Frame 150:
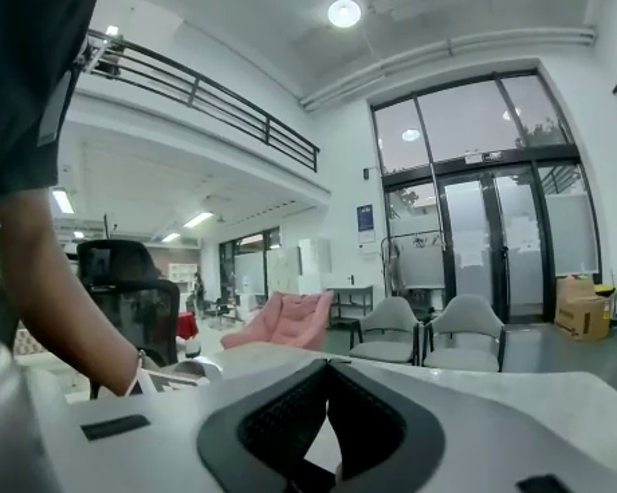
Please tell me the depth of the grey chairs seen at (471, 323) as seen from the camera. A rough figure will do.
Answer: 4 feet
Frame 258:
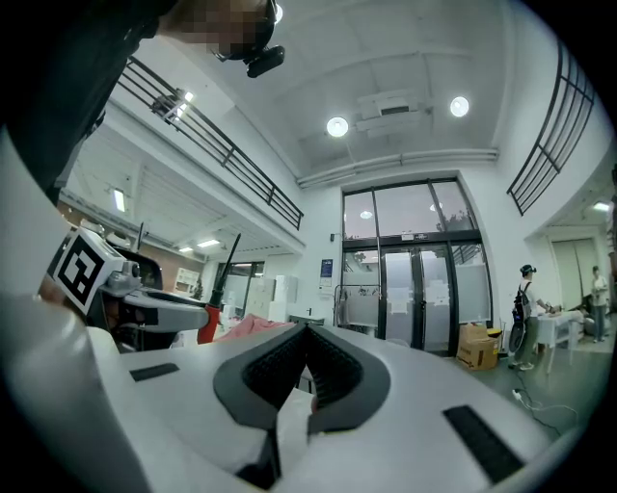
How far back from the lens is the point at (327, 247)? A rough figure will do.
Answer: 12 feet
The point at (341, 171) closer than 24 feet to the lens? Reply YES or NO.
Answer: YES
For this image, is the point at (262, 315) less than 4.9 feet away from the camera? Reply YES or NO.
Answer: NO
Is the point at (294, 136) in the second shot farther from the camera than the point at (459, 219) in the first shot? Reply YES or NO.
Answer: YES
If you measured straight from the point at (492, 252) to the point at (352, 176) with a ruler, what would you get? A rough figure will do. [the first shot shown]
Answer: 9 feet
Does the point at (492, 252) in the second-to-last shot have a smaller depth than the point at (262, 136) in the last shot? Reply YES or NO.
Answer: YES
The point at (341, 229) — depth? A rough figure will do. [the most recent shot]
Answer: 12 feet
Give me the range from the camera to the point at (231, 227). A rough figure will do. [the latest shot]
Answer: 10 feet
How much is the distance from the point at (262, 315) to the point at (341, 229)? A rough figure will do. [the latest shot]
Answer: 10 feet
